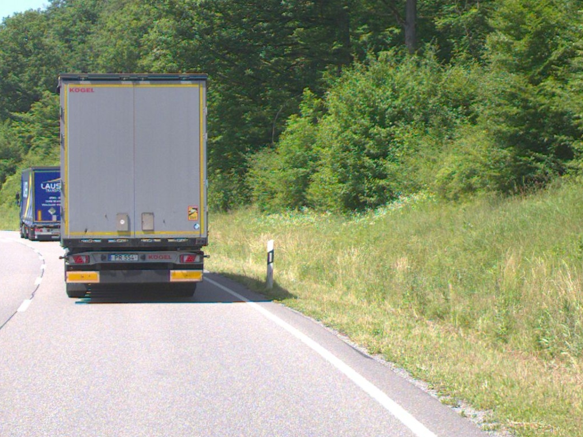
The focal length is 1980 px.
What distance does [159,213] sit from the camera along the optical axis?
3333 cm

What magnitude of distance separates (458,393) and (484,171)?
39.1 metres

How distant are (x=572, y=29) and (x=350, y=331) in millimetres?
24758

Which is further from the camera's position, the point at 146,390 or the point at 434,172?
the point at 434,172

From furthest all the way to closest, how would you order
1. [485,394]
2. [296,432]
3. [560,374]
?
[560,374] > [485,394] > [296,432]

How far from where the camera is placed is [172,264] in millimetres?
34900

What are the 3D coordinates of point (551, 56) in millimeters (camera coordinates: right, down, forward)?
(6390, -3957, 48851)

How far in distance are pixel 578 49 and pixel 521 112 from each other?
2309 mm

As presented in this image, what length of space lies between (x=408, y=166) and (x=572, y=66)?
24.8m

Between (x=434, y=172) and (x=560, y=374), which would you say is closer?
(x=560, y=374)

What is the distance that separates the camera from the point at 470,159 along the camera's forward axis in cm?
5760

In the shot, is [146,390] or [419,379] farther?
[419,379]

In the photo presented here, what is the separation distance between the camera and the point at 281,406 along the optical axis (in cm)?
1587

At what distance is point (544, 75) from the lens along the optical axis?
48641 millimetres

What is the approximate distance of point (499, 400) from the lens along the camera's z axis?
16.1 metres

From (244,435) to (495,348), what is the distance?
9.57 meters

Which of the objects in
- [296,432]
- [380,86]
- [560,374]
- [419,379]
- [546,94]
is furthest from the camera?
[380,86]

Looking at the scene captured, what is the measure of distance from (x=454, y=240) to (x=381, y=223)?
14.6m

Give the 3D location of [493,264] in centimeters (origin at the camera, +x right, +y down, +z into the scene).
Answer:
(364, 83, 3574)

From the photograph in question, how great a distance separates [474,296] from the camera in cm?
3056

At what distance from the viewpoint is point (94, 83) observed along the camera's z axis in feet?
109

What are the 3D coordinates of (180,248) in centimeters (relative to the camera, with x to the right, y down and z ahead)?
(-206, 56, 3657)

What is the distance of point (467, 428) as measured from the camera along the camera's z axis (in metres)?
14.4
